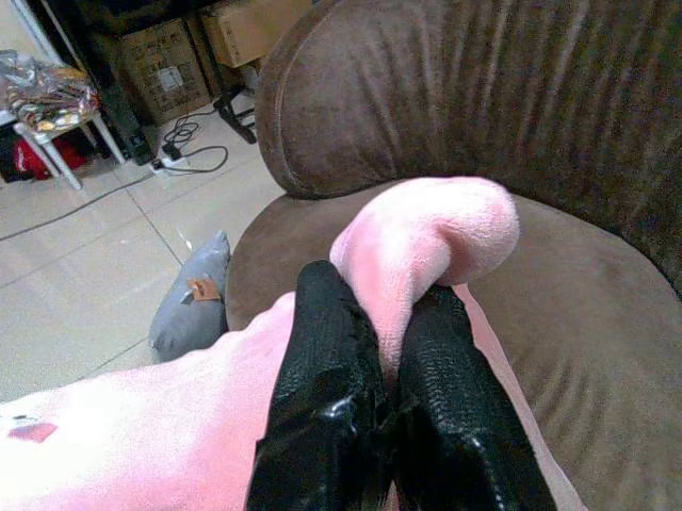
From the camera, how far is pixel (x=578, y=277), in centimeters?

Approx. 56.0 centimeters

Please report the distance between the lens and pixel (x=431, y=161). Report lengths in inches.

Approx. 30.6 inches

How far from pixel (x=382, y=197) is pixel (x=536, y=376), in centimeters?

Approx. 44.6 centimeters

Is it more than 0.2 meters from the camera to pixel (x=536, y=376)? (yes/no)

Yes

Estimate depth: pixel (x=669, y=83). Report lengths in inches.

Approx. 20.2 inches

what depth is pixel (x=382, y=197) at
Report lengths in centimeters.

Approx. 8.5 centimeters

